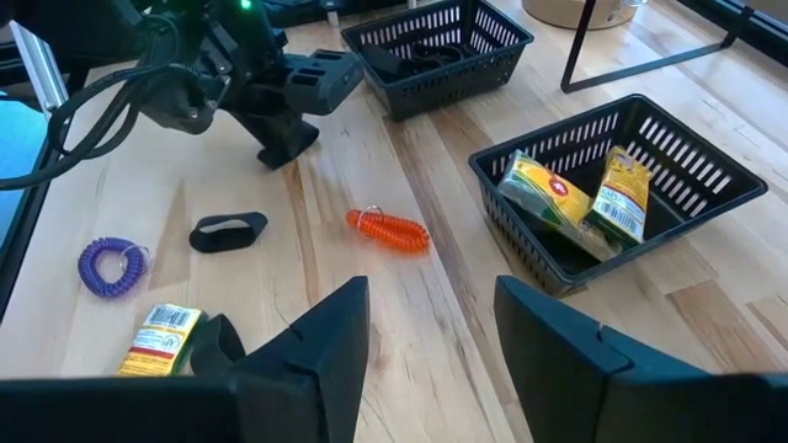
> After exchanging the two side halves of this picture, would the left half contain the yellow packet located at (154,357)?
No
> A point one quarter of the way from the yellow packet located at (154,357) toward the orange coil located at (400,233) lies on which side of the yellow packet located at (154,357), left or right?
Right
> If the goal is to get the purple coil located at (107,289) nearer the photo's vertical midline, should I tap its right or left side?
Left
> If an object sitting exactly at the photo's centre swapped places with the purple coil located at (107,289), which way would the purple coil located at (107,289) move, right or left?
Right
